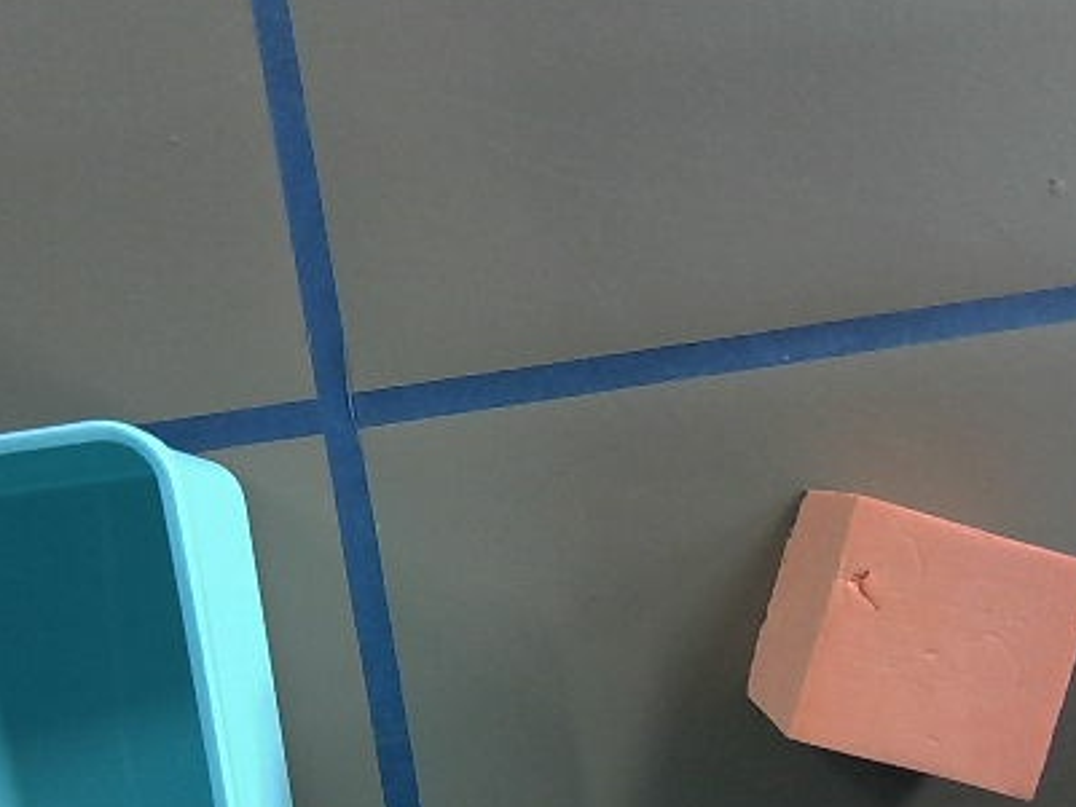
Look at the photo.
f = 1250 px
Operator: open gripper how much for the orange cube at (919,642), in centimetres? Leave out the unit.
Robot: 7.7
